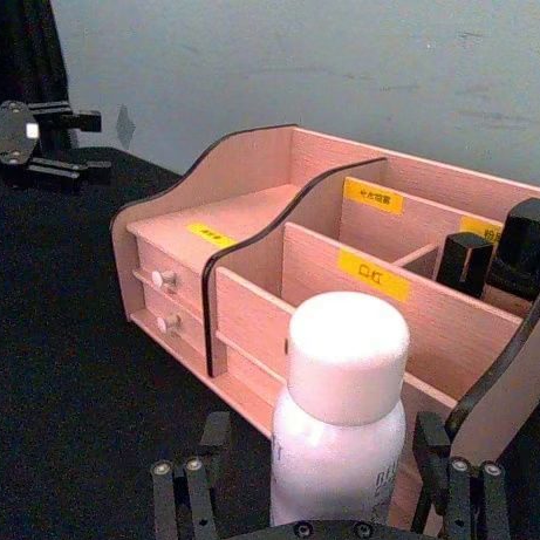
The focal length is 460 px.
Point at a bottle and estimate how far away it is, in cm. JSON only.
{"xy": [340, 422], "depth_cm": 13.3}
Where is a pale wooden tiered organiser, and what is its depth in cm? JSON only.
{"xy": [287, 254], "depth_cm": 31.3}
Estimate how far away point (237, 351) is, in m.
0.298
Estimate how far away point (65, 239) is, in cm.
50.6
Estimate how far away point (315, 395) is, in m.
0.131
